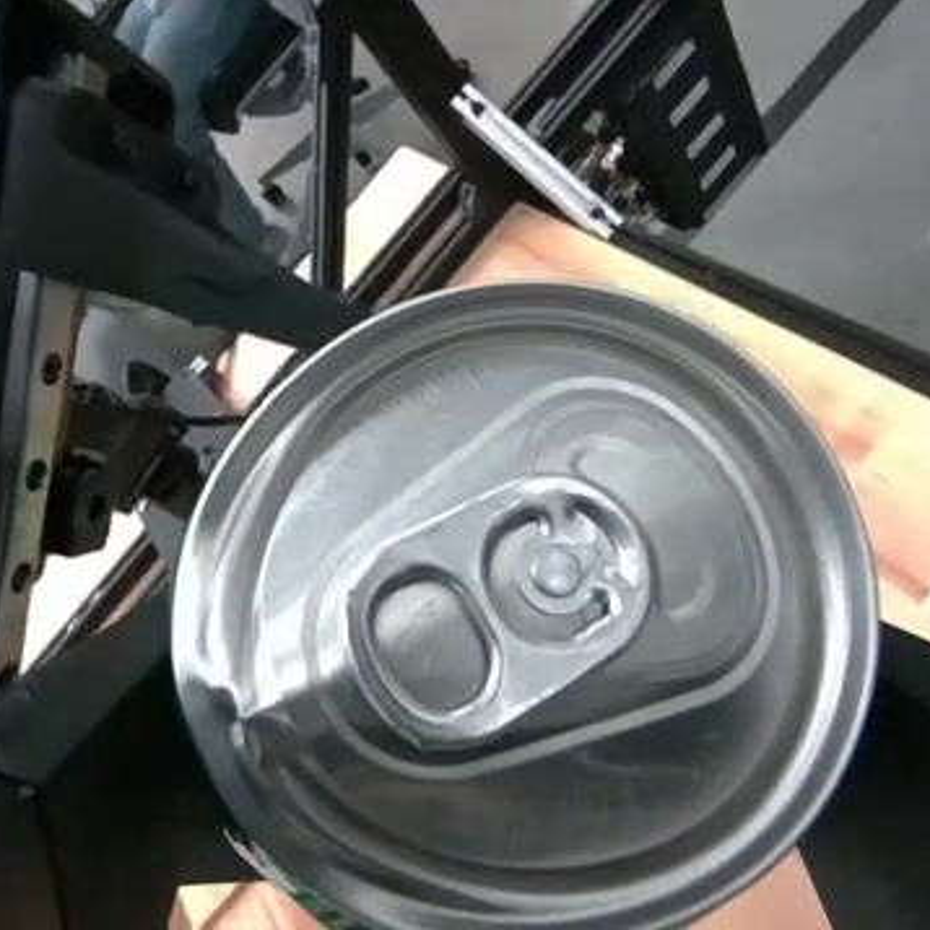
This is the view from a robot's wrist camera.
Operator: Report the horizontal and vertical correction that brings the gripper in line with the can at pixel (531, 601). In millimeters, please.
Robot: 1 mm to the right, then 18 mm up
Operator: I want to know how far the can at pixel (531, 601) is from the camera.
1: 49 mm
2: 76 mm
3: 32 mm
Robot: 2
